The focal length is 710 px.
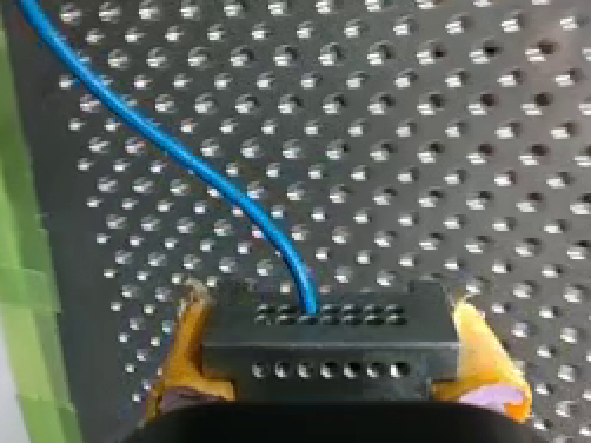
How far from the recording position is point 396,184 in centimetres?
30.1

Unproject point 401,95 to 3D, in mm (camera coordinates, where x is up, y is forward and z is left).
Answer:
(51, 284, -43)

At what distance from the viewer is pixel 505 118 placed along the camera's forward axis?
0.27m

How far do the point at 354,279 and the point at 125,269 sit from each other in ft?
0.41

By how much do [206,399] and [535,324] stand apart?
227 millimetres

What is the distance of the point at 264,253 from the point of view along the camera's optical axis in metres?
0.34

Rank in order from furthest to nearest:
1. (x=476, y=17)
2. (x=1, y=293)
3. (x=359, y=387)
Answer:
(x=1, y=293)
(x=476, y=17)
(x=359, y=387)

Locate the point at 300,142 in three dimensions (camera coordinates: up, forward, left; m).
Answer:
(0.034, 0.309, -0.002)

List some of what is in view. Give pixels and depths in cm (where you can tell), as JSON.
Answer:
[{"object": "blue cable", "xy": [158, 135]}, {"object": "connector", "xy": [330, 324], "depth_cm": 11.8}]

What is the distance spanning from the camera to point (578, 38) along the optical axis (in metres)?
0.25

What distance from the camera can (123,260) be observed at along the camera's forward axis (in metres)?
0.37

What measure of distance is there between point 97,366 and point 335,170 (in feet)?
0.65

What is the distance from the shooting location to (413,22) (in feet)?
0.90

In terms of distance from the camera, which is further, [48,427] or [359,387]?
[48,427]

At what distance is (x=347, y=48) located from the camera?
0.28m

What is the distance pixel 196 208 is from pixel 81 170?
0.06 m

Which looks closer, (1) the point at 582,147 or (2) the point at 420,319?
(2) the point at 420,319

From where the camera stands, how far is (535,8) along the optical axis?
25.4 centimetres
